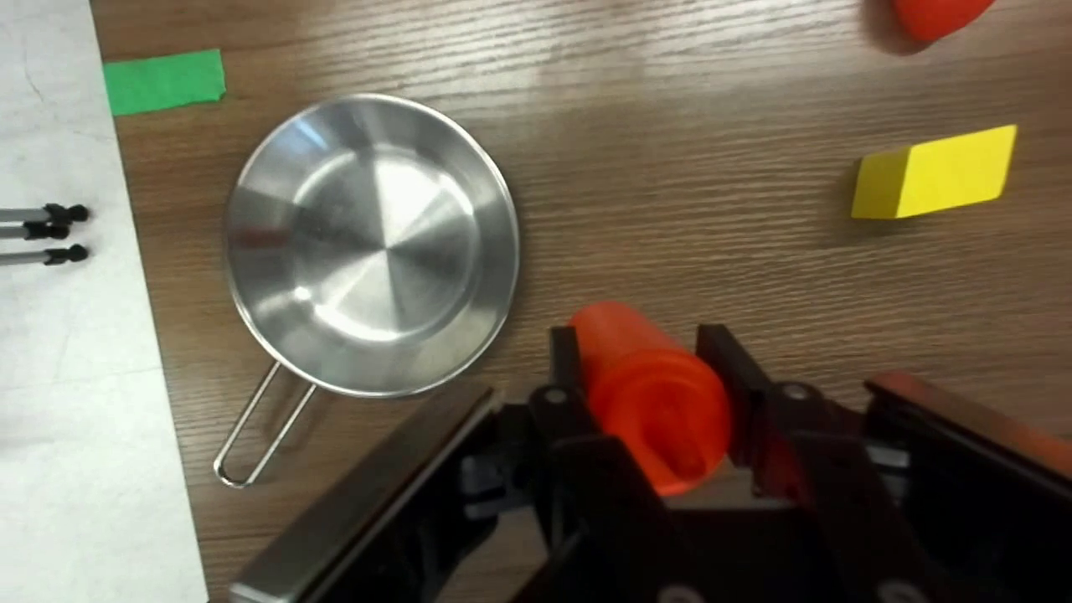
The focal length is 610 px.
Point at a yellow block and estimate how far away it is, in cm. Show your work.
Location: (940, 174)
Endpoints: (928, 142), (942, 209)
Size in pixels = sqrt((942 - 928)^2 + (209 - 142)^2) = 68 px
Real size ≈ 2.9 cm
Depth = focal length * real size / size in pixels = 610 * 2.9 / 68 = 26.0 cm
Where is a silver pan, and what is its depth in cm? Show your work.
Location: (373, 252)
Endpoints: (230, 287), (511, 300)
Size in pixels = sqrt((511 - 230)^2 + (300 - 287)^2) = 281 px
Real size ≈ 13.2 cm
Depth = focal length * real size / size in pixels = 610 * 13.2 / 281 = 28.7 cm
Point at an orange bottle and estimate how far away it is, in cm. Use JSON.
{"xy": [657, 392], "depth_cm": 12.7}
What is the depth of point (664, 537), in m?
0.079
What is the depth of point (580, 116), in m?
0.297
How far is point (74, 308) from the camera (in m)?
1.093
